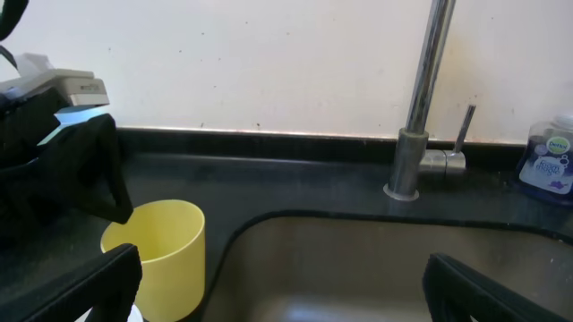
Q: Can you tell me which is farther away, pixel (436, 279) or pixel (296, 143)?
A: Pixel (296, 143) is further.
Q: In this photo, does pixel (216, 195) lie less than 33in from the point the shot was taken from?
A: yep
Q: What is the distance between the camera and pixel (411, 307) in inches?
A: 16.6in.
Q: In three-dimensional space, how far apart are pixel (436, 279) and pixel (551, 206) in inches?
A: It's about 17.6in.
Q: distance camera pixel (551, 206)
(in inches)
A: It's 15.7in away.
Q: What's the depth to pixel (508, 136) in inches?
A: Depth: 18.9in.
